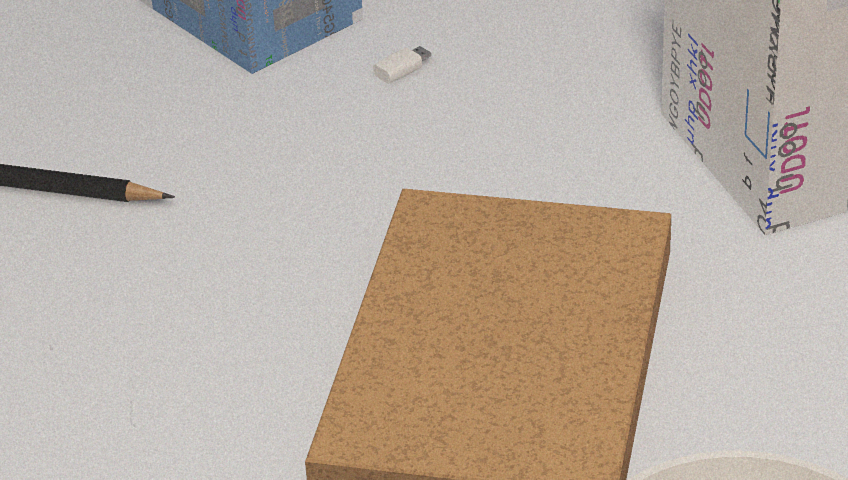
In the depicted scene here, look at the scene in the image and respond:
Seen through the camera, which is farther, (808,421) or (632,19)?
(632,19)

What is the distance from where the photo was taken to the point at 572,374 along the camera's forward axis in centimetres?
76.4

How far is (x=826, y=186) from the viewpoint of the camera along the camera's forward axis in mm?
849

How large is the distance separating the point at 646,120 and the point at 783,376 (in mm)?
165

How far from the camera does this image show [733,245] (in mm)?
849

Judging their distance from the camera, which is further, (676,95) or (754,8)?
(676,95)

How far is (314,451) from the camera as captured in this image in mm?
739

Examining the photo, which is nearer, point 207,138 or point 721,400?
point 721,400

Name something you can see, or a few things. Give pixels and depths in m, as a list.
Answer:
- plug (400, 64): 0.945 m

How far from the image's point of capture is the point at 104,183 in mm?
883

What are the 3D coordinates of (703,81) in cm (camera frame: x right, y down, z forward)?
(11.0, -6.2, 86.9)

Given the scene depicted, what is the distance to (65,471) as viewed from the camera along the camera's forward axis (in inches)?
30.12

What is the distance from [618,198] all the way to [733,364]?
4.20 inches

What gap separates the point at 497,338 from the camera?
0.780 meters

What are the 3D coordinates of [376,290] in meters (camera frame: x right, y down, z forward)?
(-0.017, 0.018, 0.804)

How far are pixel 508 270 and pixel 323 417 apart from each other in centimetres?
10.0

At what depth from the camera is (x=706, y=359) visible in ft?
2.617
